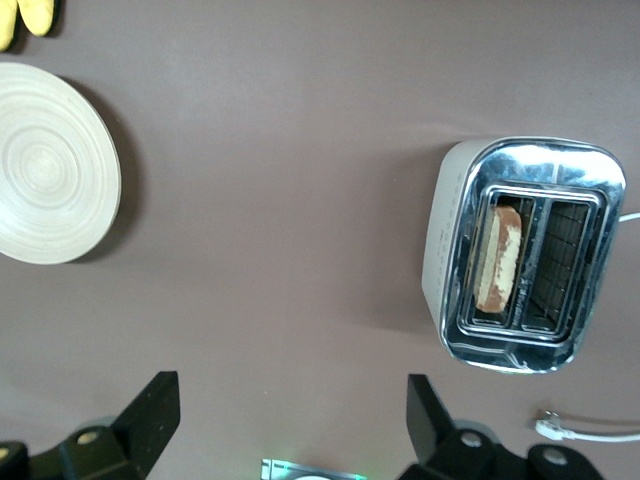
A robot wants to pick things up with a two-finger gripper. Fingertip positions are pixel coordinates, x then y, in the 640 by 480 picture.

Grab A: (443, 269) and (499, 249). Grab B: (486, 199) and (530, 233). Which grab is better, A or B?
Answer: B

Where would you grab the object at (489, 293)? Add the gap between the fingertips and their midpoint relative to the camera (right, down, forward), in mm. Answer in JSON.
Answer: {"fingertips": [[470, 257], [519, 257]], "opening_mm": 46, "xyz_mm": [170, 16, 381]}

